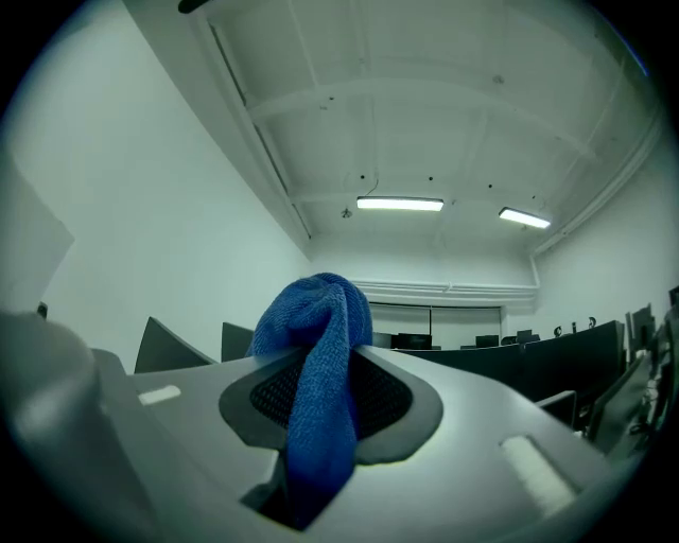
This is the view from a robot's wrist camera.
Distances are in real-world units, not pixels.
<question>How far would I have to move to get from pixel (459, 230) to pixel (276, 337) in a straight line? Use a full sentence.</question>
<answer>The Euclidean distance from pixel (459, 230) to pixel (276, 337) measures 372 cm.</answer>
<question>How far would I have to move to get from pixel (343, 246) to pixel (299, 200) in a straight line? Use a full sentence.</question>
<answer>The Euclidean distance from pixel (343, 246) to pixel (299, 200) measures 133 cm.</answer>
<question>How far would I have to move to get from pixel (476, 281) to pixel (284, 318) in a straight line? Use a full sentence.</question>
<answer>The Euclidean distance from pixel (476, 281) to pixel (284, 318) measures 369 cm.</answer>
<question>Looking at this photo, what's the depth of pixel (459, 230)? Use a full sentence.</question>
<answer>The depth of pixel (459, 230) is 274 cm.</answer>
